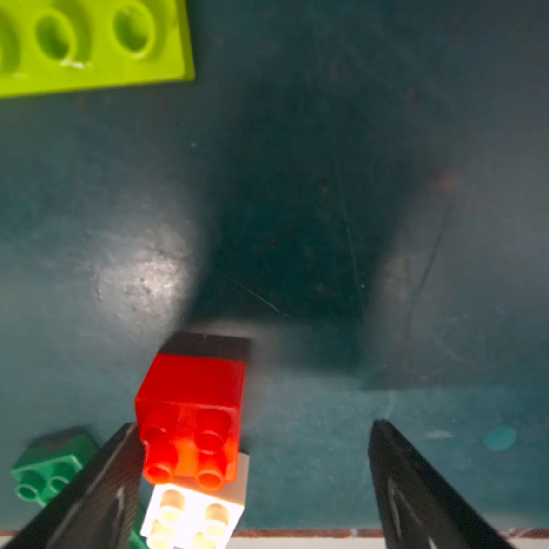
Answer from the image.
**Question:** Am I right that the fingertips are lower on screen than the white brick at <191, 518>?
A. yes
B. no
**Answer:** B. no

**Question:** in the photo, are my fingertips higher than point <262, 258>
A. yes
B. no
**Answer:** B. no

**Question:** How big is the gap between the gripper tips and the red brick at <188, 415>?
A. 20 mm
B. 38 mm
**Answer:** A. 20 mm

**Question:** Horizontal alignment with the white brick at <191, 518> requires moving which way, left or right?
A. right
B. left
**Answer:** B. left

